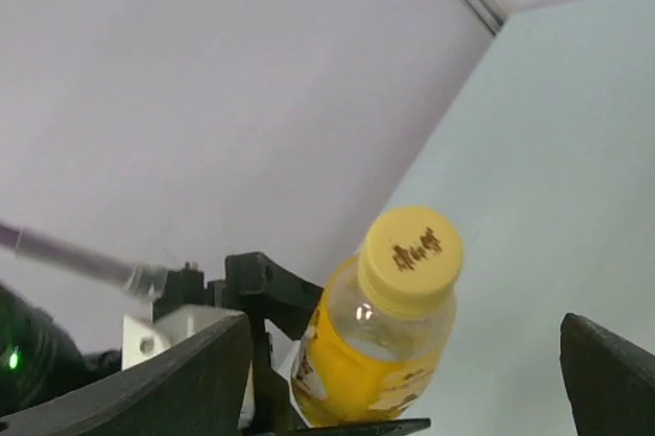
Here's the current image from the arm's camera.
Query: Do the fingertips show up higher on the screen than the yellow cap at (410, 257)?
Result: No.
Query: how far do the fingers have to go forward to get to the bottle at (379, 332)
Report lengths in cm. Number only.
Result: 2.4
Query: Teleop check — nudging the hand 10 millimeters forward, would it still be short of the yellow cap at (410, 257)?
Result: Yes.
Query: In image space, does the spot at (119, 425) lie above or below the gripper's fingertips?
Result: Below.
